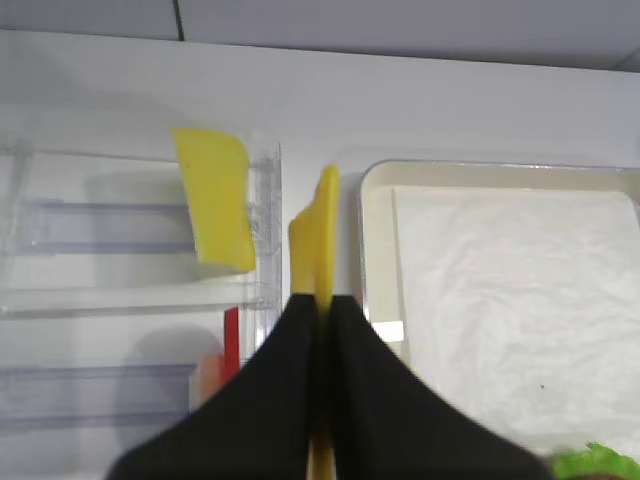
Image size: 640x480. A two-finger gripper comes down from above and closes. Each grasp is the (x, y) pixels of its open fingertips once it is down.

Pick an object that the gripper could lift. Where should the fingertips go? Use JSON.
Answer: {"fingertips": [[171, 213], [262, 200]]}

